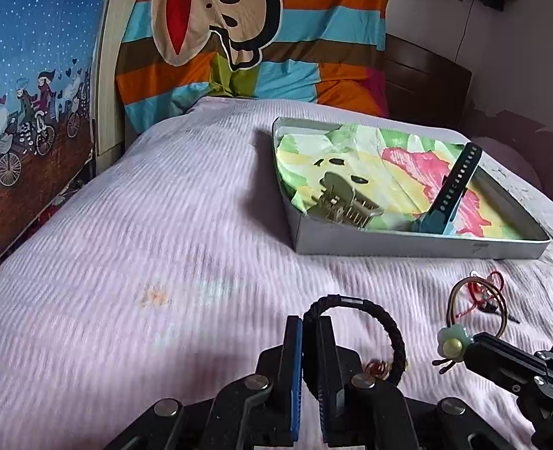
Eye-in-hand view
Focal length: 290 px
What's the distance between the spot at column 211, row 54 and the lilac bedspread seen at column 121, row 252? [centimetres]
approx. 123.6 cm
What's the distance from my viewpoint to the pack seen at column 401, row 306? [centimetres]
no pack visible
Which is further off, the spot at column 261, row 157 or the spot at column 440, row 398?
the spot at column 261, row 157
